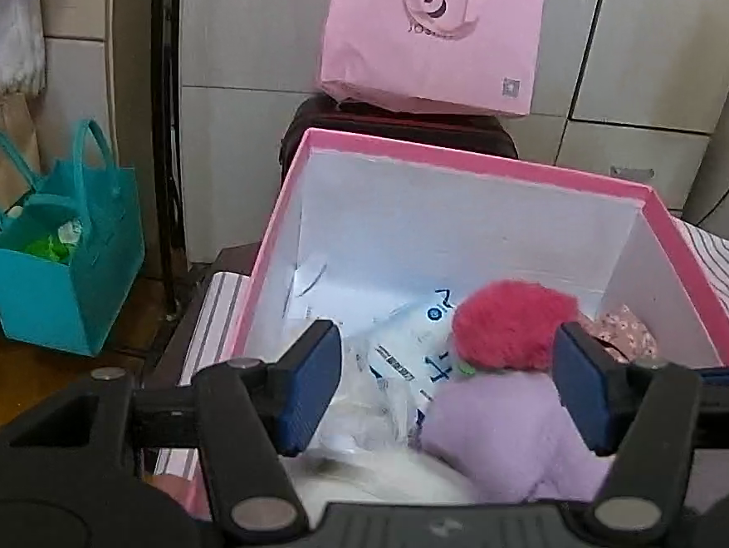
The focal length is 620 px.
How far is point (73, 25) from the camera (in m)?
0.981
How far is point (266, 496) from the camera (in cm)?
6.1
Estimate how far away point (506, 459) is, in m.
0.243
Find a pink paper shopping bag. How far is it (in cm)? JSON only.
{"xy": [436, 18], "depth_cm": 87.4}
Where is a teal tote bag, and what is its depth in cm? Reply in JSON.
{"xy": [62, 251], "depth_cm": 79.9}
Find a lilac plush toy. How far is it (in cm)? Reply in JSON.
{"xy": [502, 442], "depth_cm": 24.8}
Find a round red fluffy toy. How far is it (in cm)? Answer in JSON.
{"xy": [511, 322], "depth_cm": 26.5}
